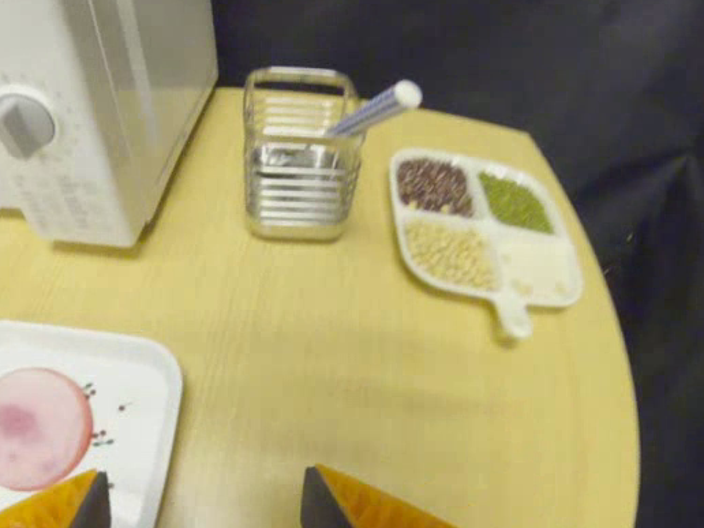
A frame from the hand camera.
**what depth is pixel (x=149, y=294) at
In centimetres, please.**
around 26.7 centimetres

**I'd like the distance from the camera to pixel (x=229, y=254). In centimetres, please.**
around 30.0 centimetres

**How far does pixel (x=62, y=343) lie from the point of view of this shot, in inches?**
around 8.5 inches

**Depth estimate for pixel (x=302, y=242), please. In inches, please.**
around 12.5 inches

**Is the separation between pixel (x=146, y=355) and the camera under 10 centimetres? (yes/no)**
no

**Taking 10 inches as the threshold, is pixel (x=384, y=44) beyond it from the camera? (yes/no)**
yes

